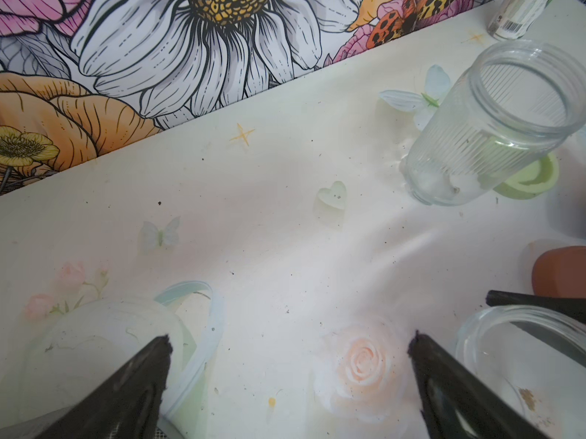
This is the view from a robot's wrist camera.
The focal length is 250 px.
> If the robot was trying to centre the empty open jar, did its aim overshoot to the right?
no
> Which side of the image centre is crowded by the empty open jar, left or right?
right
